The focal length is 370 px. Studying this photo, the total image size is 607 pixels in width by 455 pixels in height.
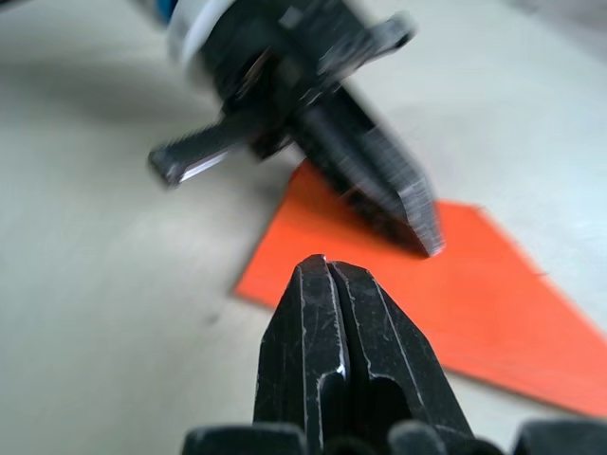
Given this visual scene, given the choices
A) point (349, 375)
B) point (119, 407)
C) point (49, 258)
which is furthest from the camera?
point (49, 258)

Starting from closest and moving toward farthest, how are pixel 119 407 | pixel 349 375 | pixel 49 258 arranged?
1. pixel 349 375
2. pixel 119 407
3. pixel 49 258

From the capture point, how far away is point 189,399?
0.10 meters

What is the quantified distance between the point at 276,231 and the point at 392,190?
46mm

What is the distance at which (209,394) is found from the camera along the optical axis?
0.339 feet

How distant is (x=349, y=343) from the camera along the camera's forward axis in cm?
6.5

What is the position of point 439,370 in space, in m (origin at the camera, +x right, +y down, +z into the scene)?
(0.023, 0.025, 0.062)

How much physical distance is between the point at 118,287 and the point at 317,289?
0.08 m

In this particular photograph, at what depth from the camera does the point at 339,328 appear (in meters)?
0.07

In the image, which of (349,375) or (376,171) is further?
(376,171)

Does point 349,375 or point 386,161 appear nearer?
point 349,375

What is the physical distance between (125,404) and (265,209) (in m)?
0.08

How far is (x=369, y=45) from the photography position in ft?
0.39

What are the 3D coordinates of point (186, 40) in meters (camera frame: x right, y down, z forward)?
(-0.038, -0.060, 0.120)

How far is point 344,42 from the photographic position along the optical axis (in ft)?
0.38

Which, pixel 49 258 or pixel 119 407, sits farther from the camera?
pixel 49 258

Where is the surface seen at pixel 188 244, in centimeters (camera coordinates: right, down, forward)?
(-4.2, 0.7, 13.4)

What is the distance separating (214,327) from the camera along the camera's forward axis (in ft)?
0.38

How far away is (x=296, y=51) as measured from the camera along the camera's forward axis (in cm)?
11.3

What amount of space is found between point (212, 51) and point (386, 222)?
0.09 metres

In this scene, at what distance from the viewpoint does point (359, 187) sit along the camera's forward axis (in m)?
0.13

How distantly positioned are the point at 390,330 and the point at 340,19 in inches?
3.78

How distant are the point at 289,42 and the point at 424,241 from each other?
0.08 m
